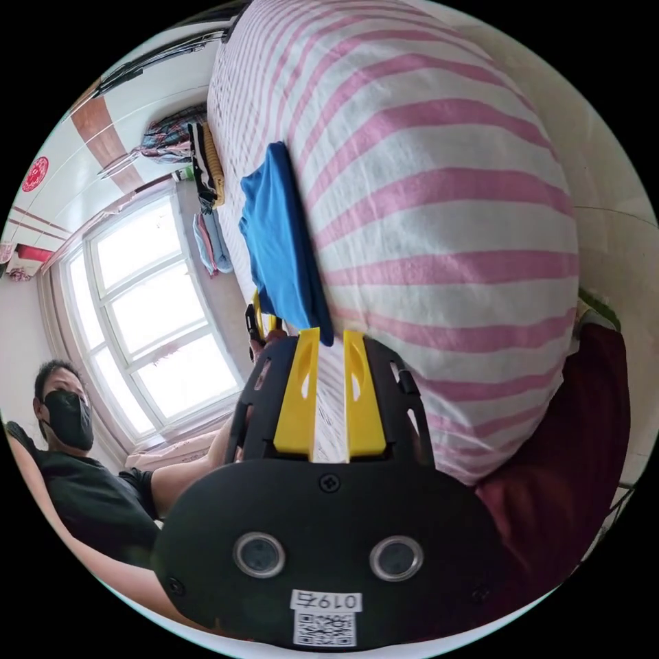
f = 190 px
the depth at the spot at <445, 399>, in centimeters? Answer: 11 cm.
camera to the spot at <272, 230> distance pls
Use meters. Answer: 0.27 m.
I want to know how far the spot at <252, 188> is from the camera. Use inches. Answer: 9 in.
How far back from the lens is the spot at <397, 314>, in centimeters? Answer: 12 cm.
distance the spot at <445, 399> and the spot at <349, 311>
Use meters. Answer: 0.11 m.
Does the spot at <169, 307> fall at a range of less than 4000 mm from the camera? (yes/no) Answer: Yes.
